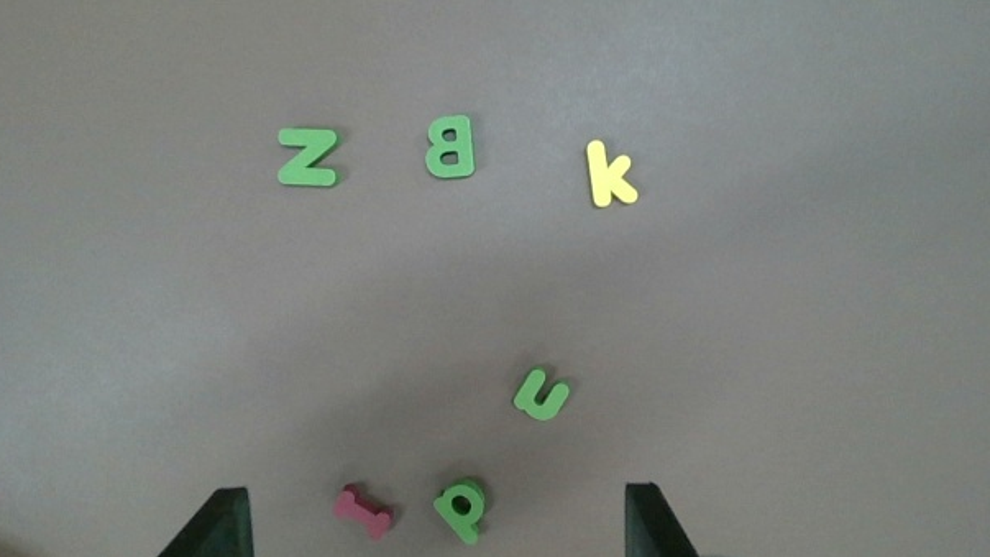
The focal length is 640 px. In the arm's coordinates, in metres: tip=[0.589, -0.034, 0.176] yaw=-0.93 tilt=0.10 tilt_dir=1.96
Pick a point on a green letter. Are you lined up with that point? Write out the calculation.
Green letter: pixel (457, 125)
Spot straight below the gripper: (490, 344)
Gap right in the picture: about -0.015 m
Gap up in the picture: about 0.116 m
Picture right, in the arm's axes = (cos(yaw), sin(yaw)) = (cos(-0.93), sin(-0.93)) = (0.598, -0.802)
Picture up, in the arm's axes = (-sin(yaw), cos(yaw)) = (0.802, 0.598)
Move = gap right * picture right + gap up * picture up = -0.015 * (0.598, -0.802) + 0.116 * (0.802, 0.598) = (0.084, 0.081) m
Target = tip + move = (0.589, -0.034) + (0.084, 0.081) = (0.673, 0.047) m
Distance to move = sqrt(0.084^2 + 0.081^2) = 0.117 m
Lined up (within 0.02 m)? 0.117 >= 0.02, so no
